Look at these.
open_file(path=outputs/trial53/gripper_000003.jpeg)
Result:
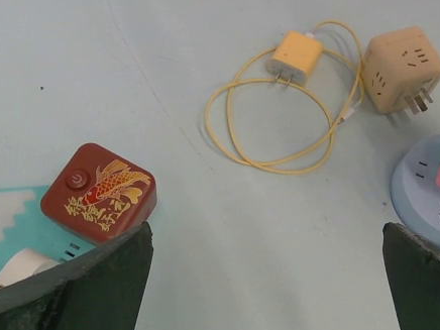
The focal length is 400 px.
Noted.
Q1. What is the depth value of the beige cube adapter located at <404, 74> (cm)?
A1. 35.4

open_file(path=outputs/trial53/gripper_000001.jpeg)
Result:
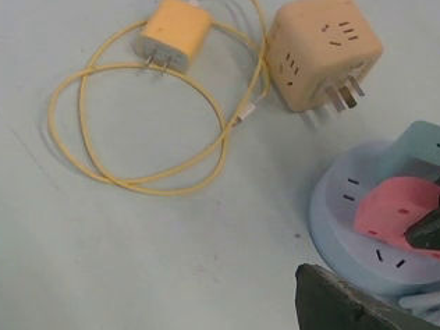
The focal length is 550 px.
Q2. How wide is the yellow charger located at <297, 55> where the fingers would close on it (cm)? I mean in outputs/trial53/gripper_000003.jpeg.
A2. 4.3

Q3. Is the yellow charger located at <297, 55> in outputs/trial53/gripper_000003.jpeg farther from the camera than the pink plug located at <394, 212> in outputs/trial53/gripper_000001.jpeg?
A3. Yes.

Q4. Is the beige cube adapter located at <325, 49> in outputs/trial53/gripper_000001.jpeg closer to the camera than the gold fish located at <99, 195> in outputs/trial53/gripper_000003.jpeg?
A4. No.

